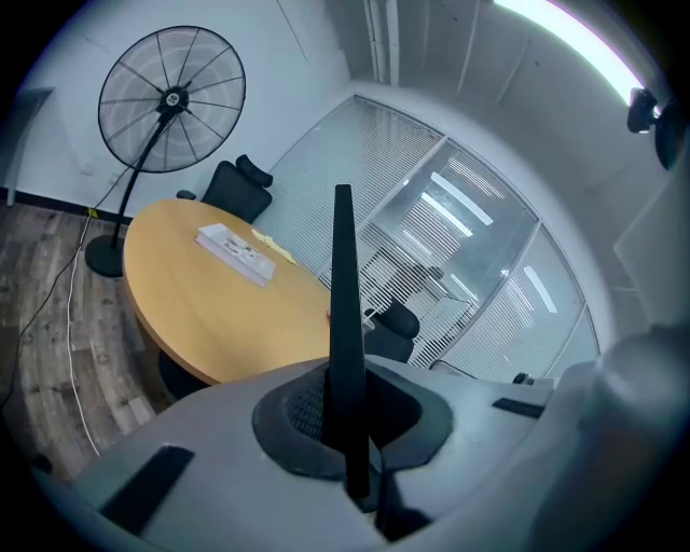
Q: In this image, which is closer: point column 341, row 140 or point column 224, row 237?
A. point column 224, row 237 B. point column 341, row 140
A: A.
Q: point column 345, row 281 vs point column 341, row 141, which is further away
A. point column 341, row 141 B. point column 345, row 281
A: A.
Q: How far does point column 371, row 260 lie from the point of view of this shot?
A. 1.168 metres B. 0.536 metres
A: A.
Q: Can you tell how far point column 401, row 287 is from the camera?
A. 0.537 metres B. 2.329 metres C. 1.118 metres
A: C.
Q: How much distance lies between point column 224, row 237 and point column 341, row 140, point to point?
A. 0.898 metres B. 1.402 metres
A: B.
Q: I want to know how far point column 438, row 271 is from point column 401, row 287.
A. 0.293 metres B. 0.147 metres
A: A.
